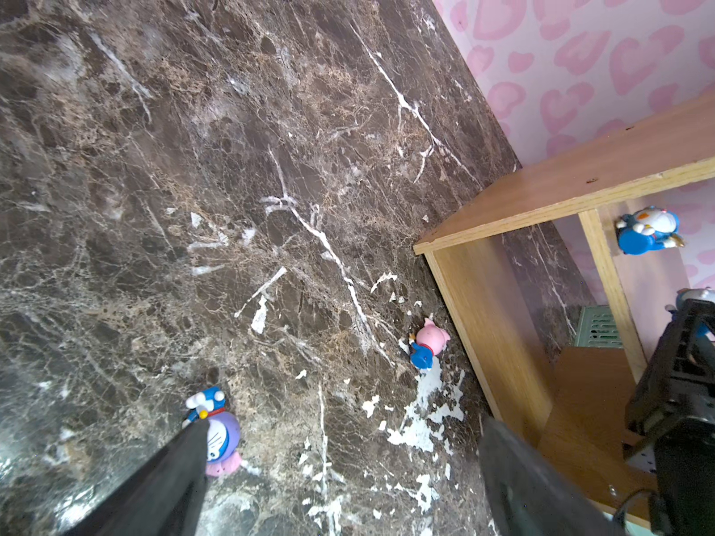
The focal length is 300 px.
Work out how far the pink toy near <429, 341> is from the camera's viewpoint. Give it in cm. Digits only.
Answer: 32.0
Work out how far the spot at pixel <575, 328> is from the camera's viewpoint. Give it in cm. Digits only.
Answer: 59.7
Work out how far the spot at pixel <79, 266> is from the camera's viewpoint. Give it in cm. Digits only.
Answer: 17.7
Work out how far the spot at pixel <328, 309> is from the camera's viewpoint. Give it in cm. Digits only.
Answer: 27.7
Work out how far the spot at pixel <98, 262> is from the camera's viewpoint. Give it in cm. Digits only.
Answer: 18.3
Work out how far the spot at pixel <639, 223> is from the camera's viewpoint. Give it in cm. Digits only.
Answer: 23.3
